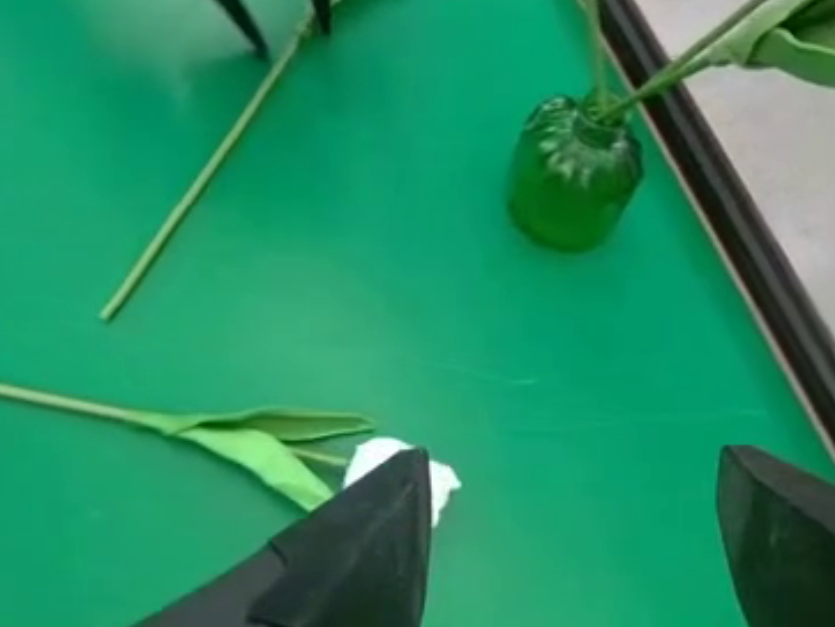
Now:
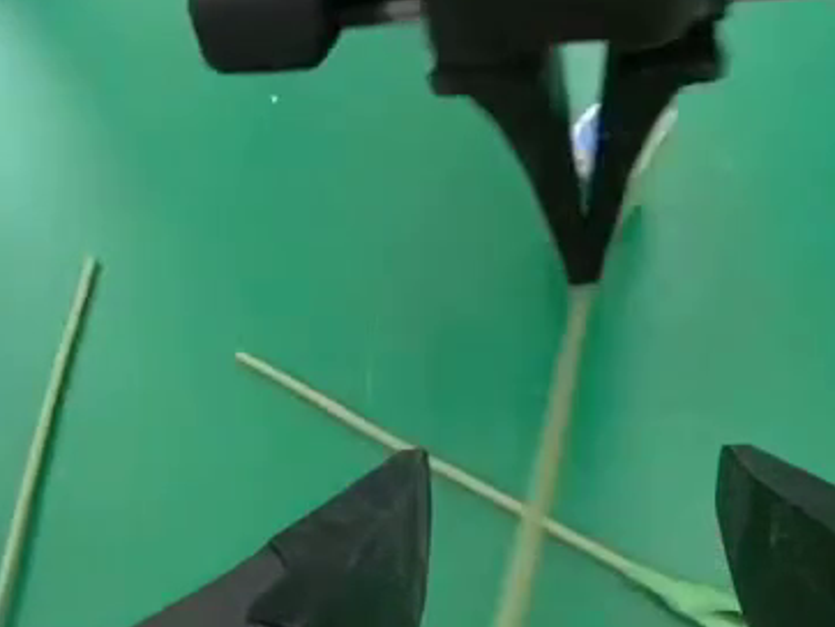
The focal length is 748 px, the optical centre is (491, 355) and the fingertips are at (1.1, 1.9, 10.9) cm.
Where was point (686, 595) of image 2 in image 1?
[171, 422]
